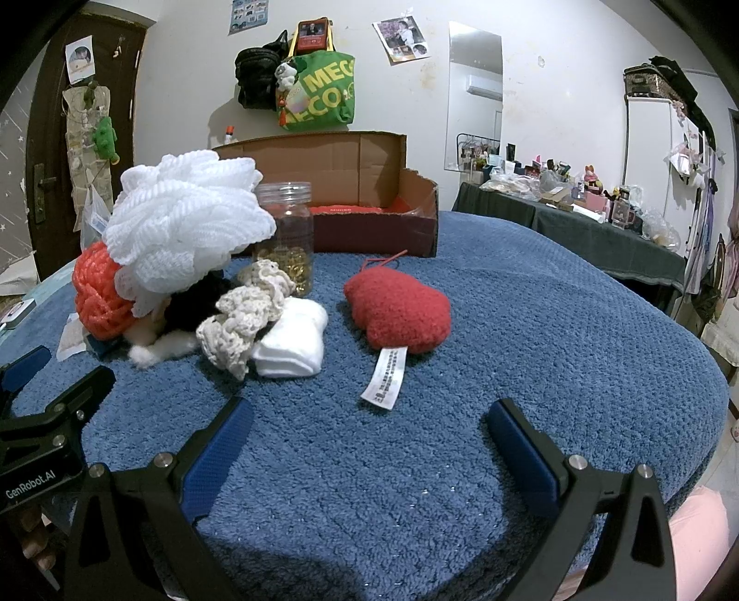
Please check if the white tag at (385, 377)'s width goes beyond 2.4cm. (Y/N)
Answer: N
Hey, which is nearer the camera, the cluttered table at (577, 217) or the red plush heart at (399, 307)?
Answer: red plush heart
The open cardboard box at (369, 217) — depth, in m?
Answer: 0.231
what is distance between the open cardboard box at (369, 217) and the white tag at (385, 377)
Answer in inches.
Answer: 6.3
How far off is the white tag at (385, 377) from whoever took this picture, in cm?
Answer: 11.9
